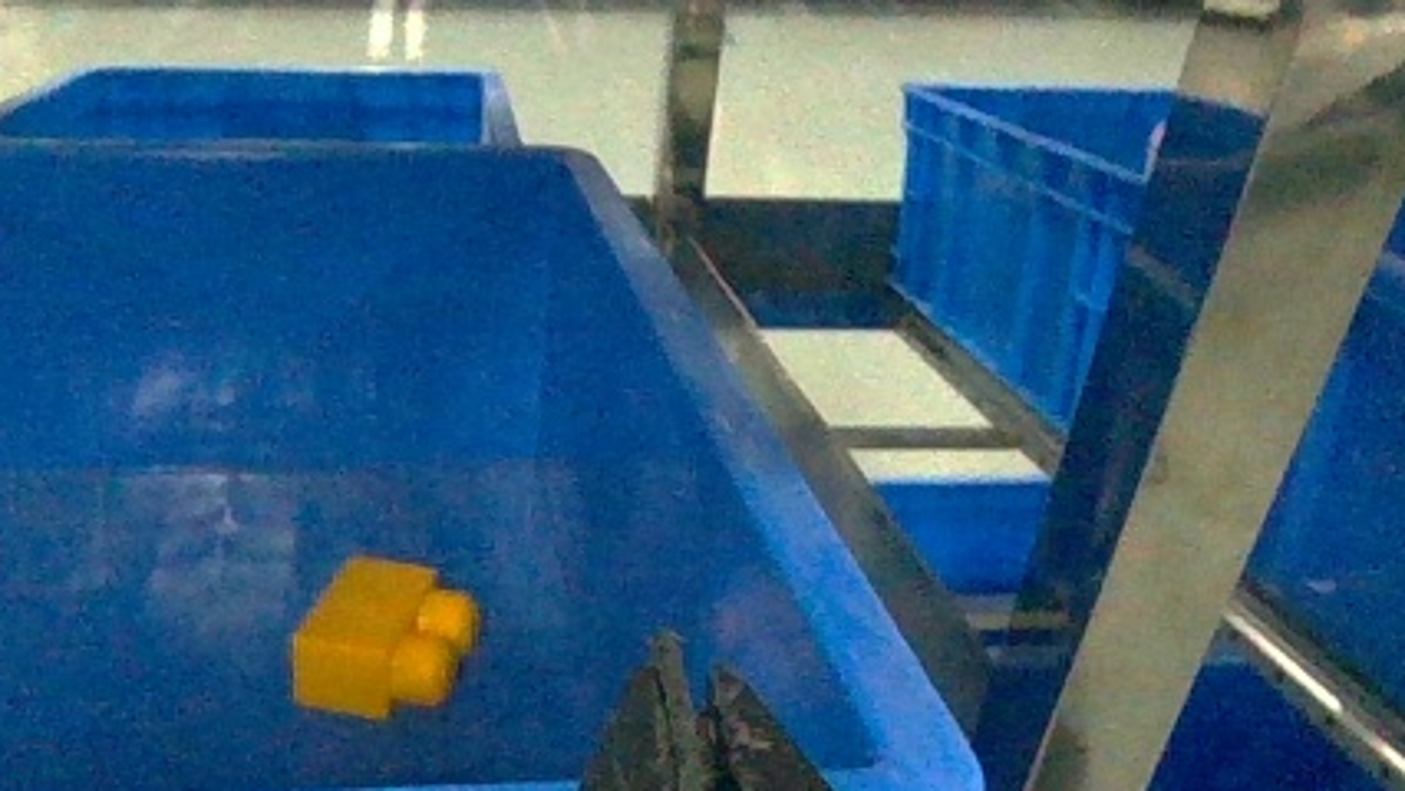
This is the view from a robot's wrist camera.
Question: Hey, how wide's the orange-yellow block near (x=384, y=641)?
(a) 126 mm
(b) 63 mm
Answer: b

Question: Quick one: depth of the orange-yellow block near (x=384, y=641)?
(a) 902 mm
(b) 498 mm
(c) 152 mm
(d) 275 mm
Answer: b

